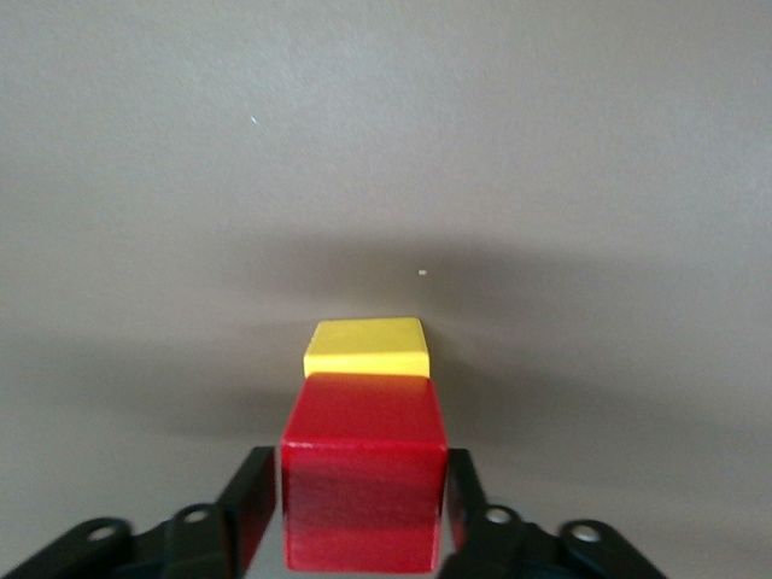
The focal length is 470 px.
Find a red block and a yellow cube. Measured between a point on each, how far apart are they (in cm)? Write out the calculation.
Red block: pixel (363, 487), depth ≈ 13.5 cm
Yellow cube: pixel (368, 348), depth ≈ 18.8 cm
Offset across the image ≈ 3.4 cm
Depth offset = 18.8 − 13.5 = 5.3 cm
Straight-line distance = √(offset across the image² + depth offset²) = √(3.4² + 5.3²) = 6.3 cm
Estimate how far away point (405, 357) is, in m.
0.181
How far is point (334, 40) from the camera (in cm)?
19.8
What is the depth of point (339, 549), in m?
0.140
